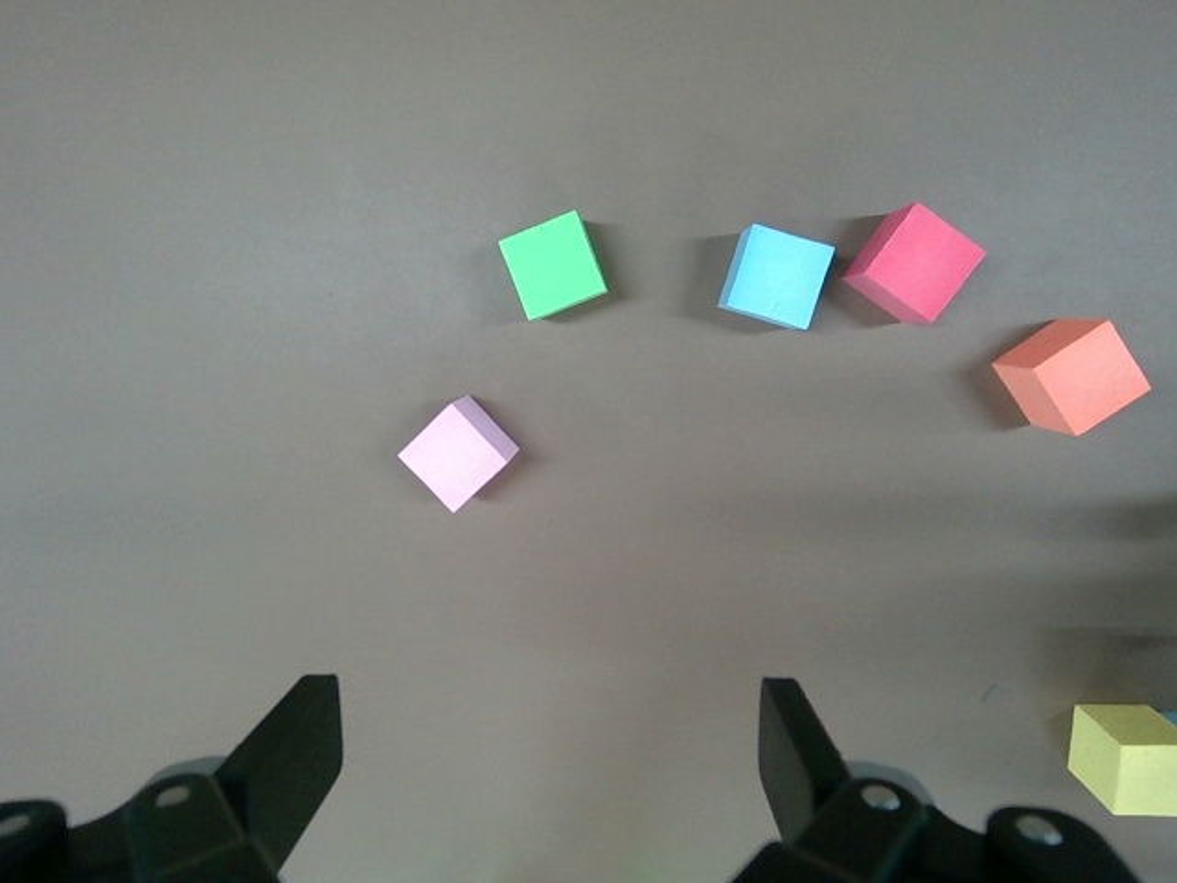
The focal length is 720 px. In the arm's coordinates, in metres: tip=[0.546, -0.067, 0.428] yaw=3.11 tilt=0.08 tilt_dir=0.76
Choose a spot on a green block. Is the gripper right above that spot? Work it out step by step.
Green block: at (548, 258)
Where the gripper would land: (611, 449)
Offset right in the image: about -0.041 m
Offset up in the image: about 0.148 m
Image right, in the arm's axes = (cos(yaw), sin(yaw)) = (cos(3.11), sin(3.11)) = (-1.000, 0.032)
Image up, in the arm's axes = (-sin(yaw), cos(yaw)) = (-0.032, -1.000)
Move = offset right * image right + offset up * image up = -0.041 * (-1.000, 0.032) + 0.148 * (-0.032, -1.000) = (0.036, -0.149) m
New position = tip + move = (0.546, -0.067) + (0.036, -0.149) = (0.582, -0.216) m
Distance to move = sqrt(0.036^2 + (-0.149)^2) = 0.153 m
Lined up (within 0.02 m)? 0.153 >= 0.02, so no
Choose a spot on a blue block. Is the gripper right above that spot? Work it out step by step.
Blue block: at (778, 271)
Where the gripper would land: (611, 449)
Offset right in the image: about 0.122 m
Offset up in the image: about 0.136 m
Image right, in the arm's axes = (cos(yaw), sin(yaw)) = (cos(3.11), sin(3.11)) = (-1.000, 0.032)
Image up, in the arm's axes = (-sin(yaw), cos(yaw)) = (-0.032, -1.000)
Move = offset right * image right + offset up * image up = 0.122 * (-1.000, 0.032) + 0.136 * (-0.032, -1.000) = (-0.126, -0.132) m
New position = tip + move = (0.546, -0.067) + (-0.126, -0.132) = (0.420, -0.199) m
Distance to move = sqrt((-0.126)^2 + (-0.132)^2) = 0.182 m
Lined up (within 0.02 m)? 0.182 >= 0.02, so no
